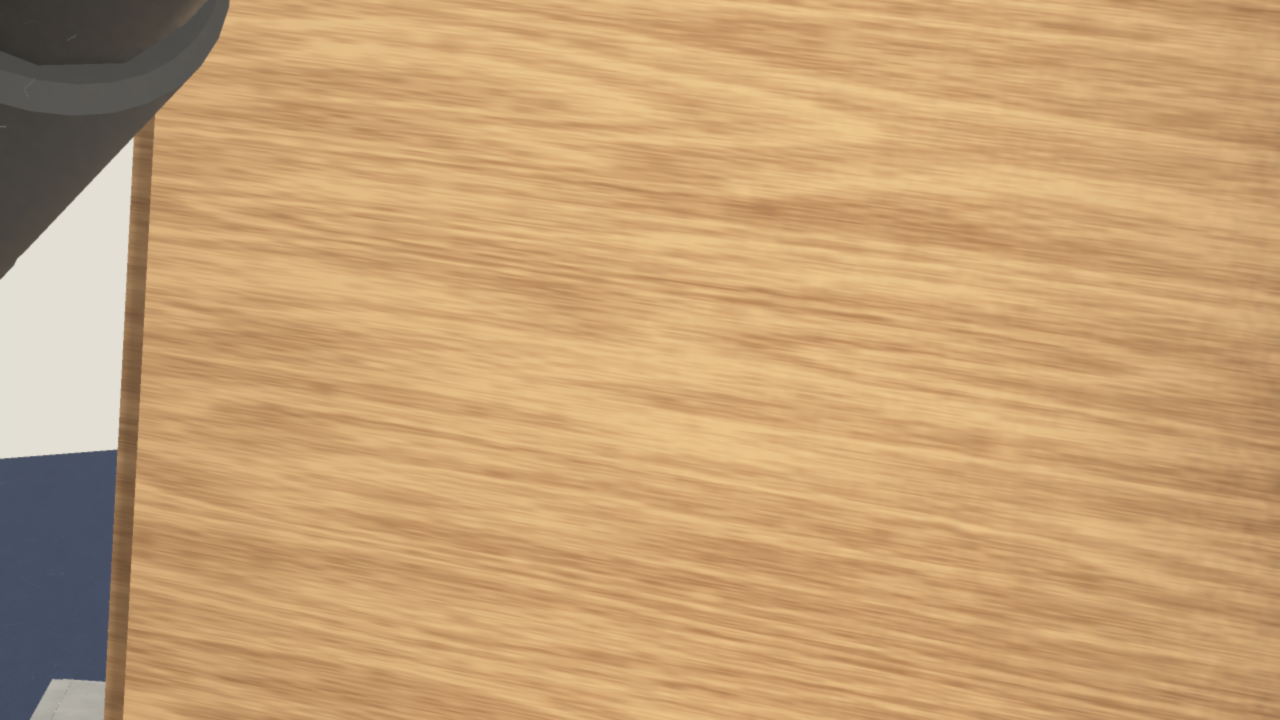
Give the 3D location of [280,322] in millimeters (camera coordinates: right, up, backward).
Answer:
(-71, 7, -632)

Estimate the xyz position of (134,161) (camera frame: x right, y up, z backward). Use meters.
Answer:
(-0.102, 0.040, -0.644)

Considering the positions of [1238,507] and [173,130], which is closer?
[1238,507]

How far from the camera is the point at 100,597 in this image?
15.451 feet

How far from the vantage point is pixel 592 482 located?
610 millimetres

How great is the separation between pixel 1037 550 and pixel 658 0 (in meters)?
0.123

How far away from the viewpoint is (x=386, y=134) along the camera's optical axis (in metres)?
0.617

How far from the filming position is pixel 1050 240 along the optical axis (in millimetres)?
567

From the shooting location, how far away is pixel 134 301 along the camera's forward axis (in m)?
0.649

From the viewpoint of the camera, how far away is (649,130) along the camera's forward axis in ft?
1.953

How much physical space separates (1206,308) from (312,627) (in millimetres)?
194

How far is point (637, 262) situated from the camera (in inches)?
23.61

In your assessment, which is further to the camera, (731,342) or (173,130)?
(173,130)

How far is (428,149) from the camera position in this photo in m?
0.614

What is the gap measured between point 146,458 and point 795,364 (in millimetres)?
143

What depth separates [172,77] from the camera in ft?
1.436

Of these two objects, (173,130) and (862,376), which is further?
(173,130)

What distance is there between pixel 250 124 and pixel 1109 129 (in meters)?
0.173

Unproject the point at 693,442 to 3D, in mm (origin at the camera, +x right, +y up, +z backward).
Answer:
(10, -16, -600)

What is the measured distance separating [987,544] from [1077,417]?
2.9 cm
